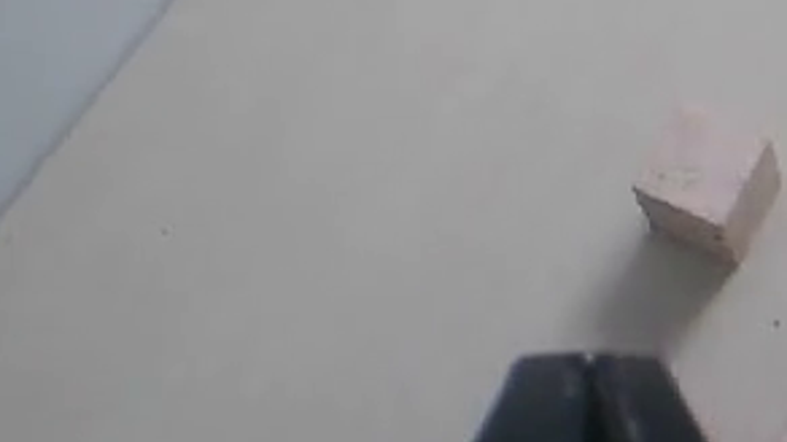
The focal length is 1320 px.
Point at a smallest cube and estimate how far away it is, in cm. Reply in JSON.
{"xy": [710, 181], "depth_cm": 48.1}
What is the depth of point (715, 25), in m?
0.558
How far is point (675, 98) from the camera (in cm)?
54.7
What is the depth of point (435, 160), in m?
0.562
